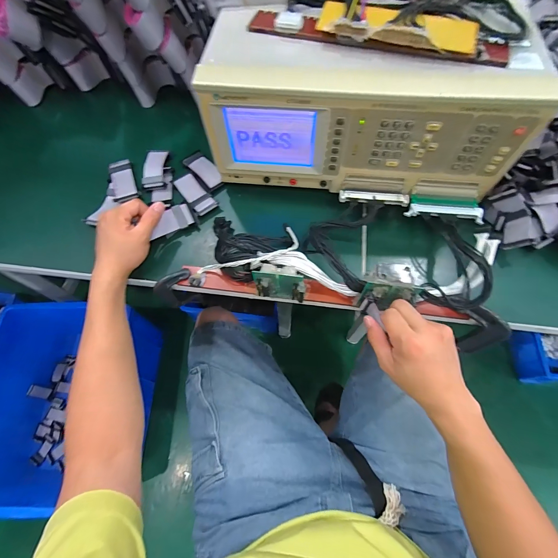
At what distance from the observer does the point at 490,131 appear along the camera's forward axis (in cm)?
36.4

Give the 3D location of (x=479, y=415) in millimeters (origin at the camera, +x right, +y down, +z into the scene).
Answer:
(217, 148, 319)

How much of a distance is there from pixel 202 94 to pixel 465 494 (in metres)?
0.57

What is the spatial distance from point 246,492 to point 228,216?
0.42 meters

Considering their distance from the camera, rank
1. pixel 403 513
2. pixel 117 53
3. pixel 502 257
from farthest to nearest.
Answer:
pixel 117 53, pixel 502 257, pixel 403 513

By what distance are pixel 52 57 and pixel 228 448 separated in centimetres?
81.7

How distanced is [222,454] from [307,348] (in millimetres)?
675

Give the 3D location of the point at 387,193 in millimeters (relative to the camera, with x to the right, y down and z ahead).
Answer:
(167, -132, 457)

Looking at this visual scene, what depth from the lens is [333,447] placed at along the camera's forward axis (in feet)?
1.60

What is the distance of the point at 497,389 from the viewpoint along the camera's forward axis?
1109 mm

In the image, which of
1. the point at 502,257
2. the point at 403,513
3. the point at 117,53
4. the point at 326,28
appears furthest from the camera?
the point at 117,53

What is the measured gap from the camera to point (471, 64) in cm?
34.9

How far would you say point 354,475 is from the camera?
452 millimetres

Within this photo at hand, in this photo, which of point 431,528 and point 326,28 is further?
point 431,528

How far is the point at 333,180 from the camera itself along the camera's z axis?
0.47 metres

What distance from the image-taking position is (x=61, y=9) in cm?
47.5

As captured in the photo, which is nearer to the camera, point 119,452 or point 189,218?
point 119,452

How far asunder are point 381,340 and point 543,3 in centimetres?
73.2

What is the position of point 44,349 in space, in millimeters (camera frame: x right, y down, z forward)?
(-838, 252, 1054)

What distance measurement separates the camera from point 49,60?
59.6cm

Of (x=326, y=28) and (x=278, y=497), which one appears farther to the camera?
(x=278, y=497)

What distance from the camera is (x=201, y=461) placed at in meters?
0.48

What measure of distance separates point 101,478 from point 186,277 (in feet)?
0.86
